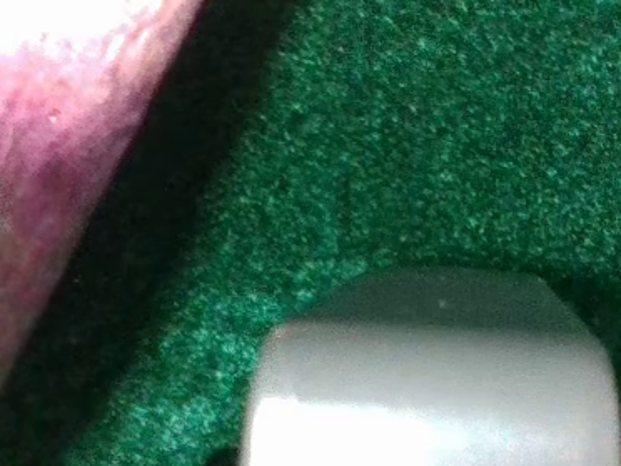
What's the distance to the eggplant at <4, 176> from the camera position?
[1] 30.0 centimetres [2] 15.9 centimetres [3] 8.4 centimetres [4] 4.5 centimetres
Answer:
2
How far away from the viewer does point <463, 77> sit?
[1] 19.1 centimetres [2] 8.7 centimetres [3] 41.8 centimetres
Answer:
1
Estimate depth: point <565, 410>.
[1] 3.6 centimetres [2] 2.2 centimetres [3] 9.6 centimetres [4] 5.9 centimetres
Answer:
3
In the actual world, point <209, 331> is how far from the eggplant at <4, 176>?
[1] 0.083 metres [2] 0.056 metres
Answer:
2
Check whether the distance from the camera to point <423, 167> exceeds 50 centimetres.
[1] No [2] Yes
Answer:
1
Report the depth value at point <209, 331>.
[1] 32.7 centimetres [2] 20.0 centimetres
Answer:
2
